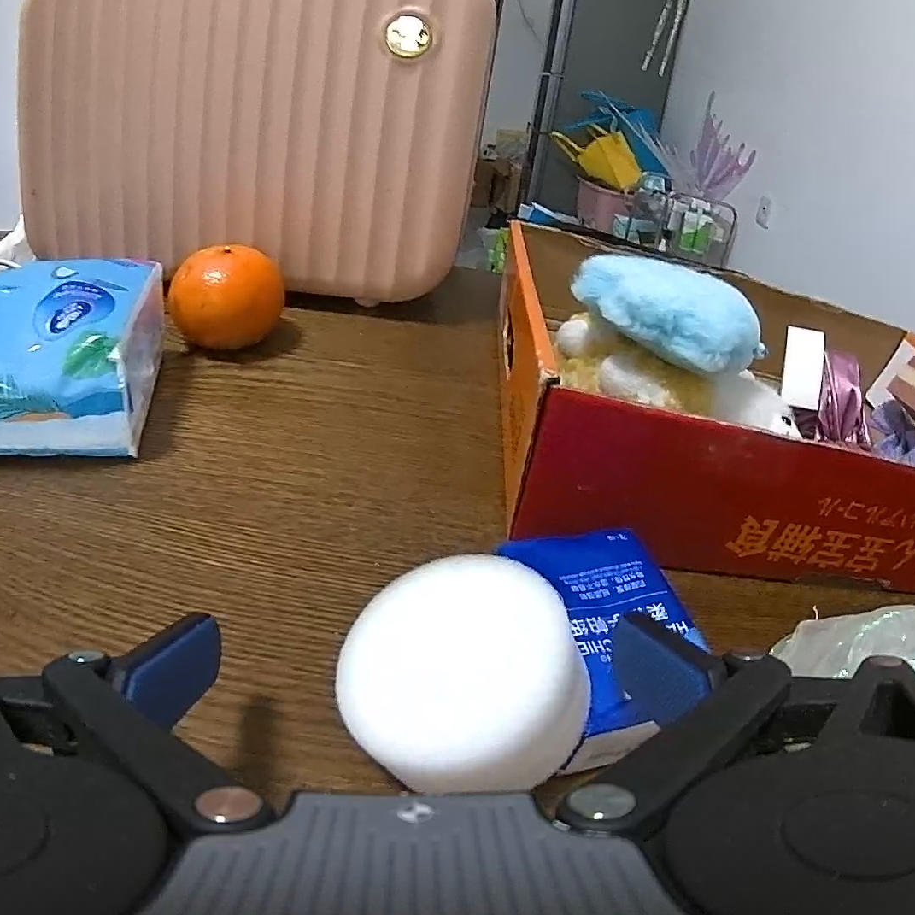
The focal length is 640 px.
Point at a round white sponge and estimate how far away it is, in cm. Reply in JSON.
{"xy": [461, 674], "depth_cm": 14.0}
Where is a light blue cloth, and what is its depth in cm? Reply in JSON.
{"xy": [684, 315], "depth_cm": 22.7}
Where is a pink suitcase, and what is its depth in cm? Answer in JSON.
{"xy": [276, 88], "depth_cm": 31.2}
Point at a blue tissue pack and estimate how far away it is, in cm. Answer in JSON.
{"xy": [38, 358], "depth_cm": 21.7}
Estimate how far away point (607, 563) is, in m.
0.198
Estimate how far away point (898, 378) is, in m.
0.315
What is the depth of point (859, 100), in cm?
105.1
